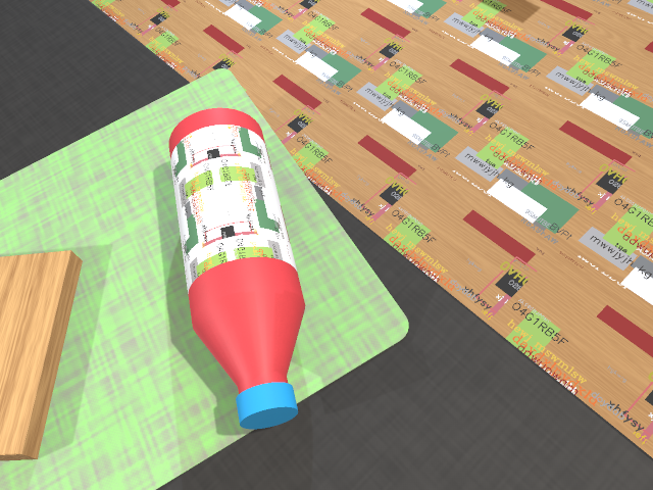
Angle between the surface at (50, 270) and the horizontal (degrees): 0
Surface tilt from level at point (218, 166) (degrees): 8
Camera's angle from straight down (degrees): 32
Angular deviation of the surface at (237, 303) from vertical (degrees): 64
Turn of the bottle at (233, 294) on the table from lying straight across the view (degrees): 76
